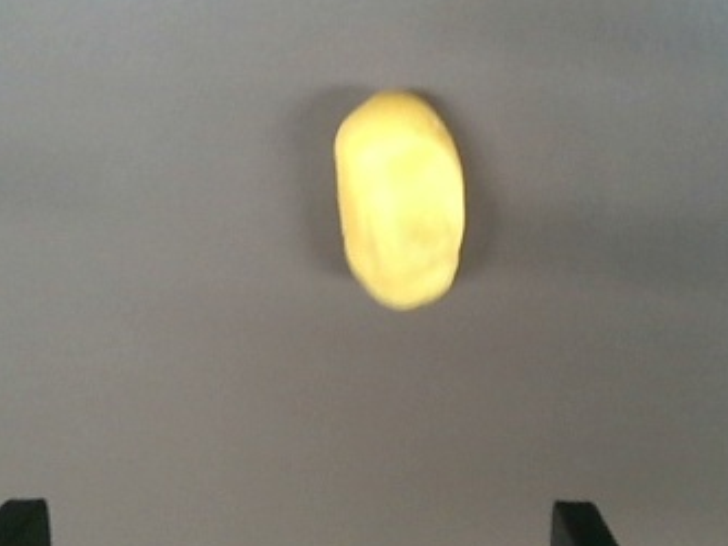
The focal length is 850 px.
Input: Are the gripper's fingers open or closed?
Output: The gripper's fingers are wide open.
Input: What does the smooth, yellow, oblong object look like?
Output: It looks like a potato.
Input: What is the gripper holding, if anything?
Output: Nothing
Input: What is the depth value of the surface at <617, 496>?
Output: 447 millimeters
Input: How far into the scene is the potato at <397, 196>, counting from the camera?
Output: 340 millimeters
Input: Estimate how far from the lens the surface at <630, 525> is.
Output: 454 millimeters
